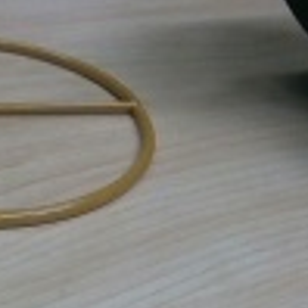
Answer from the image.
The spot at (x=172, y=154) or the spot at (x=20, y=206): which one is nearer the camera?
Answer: Going with the spot at (x=20, y=206).
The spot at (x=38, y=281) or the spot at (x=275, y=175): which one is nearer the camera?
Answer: Going with the spot at (x=38, y=281).
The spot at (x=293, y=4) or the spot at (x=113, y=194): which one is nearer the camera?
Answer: Going with the spot at (x=113, y=194).
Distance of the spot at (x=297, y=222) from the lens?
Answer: About 265 mm from the camera.
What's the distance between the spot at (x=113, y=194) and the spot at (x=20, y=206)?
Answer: Just about 35 mm.
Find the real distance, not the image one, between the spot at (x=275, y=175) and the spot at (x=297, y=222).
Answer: About 33 mm apart.
